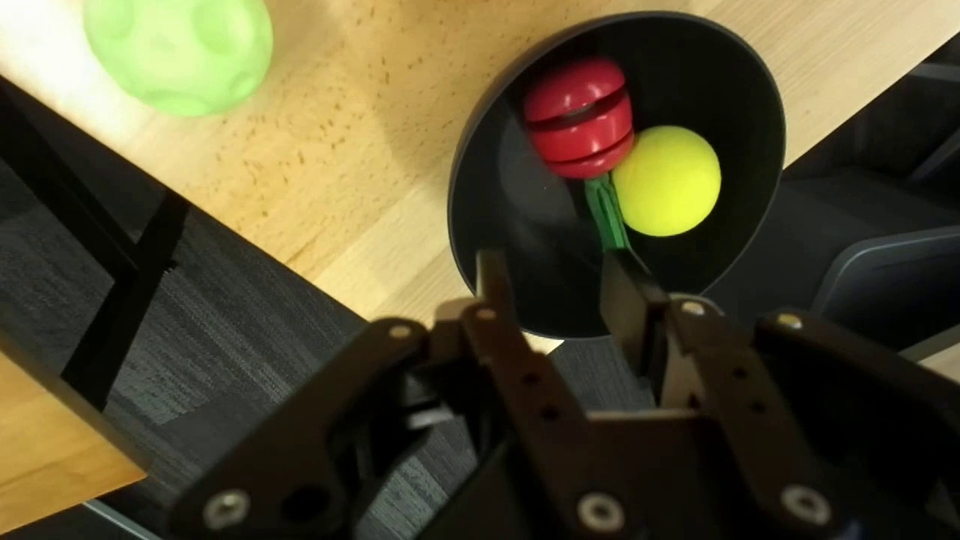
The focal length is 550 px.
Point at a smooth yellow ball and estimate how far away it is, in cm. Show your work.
Position in the image: (668, 173)
Edges: (652, 127), (683, 231)
Apparent size = sqrt((683 - 652)^2 + (231 - 127)^2) = 109 px
Real size: about 6.1 cm
Distance from the camera = focal length * real size / apparent size = 550 * 6.1 / 109 = 30.8 cm
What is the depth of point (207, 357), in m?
1.310
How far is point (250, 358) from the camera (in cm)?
132.9
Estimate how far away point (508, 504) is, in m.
0.077
